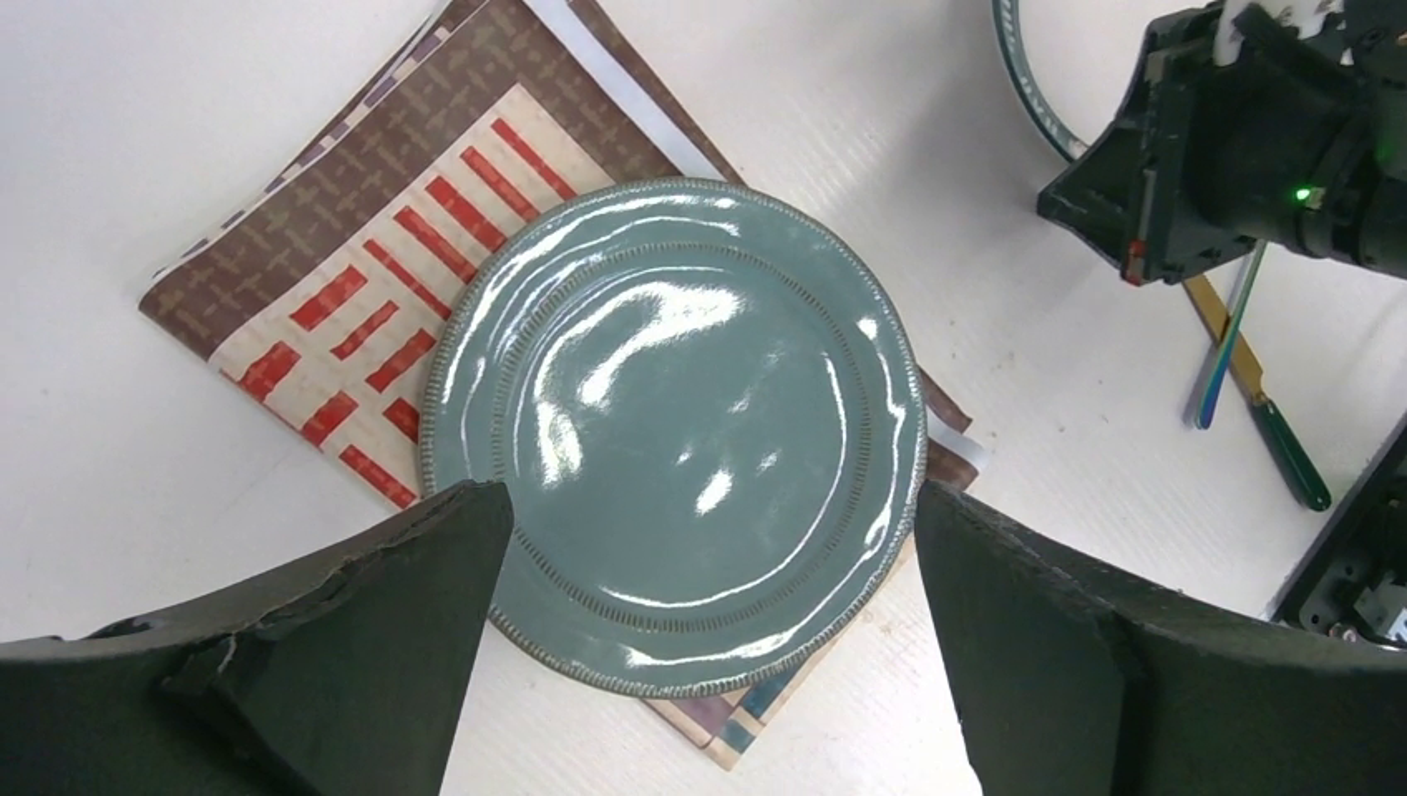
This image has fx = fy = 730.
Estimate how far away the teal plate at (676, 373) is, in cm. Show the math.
Physical size ≈ 22.4 cm
Opposite edges: (561, 208), (795, 664)
Size in pixels = √((795 - 561)² + (664 - 208)²) = 513 px
Distance = focal length × physical size / size in pixels = 730 × 22.4 / 513 = 31.9 cm
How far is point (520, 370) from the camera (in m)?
0.299
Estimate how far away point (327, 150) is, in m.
0.284
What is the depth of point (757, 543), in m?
0.336
